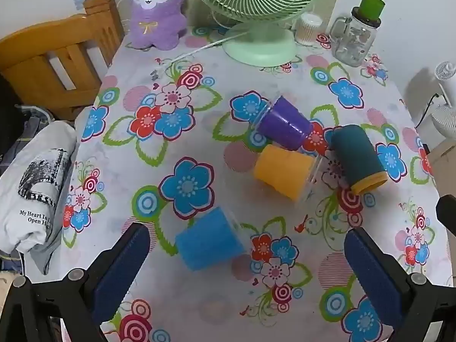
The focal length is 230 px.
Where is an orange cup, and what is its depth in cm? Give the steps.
Location: (283, 171)
Opposite edges: (259, 155), (307, 181)
Size in pixels = √((307 − 259)² + (181 − 155)²) = 55 px
Real size ≈ 7.5 cm
Depth = focal length × real size ÷ size in pixels = 230 × 7.5 ÷ 55 = 31.4 cm
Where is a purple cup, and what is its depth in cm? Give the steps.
Location: (283, 123)
Opposite edges: (266, 110), (303, 143)
Size in pixels = √((303 − 266)² + (143 − 110)²) = 50 px
Real size ≈ 7.4 cm
Depth = focal length × real size ÷ size in pixels = 230 × 7.4 ÷ 50 = 34.0 cm
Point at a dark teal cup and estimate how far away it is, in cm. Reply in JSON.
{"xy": [358, 159], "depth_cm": 33.1}
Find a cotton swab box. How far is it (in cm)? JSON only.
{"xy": [308, 28], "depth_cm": 48.3}
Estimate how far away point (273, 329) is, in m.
0.256
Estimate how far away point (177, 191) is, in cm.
33.9
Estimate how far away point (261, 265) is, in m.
0.299
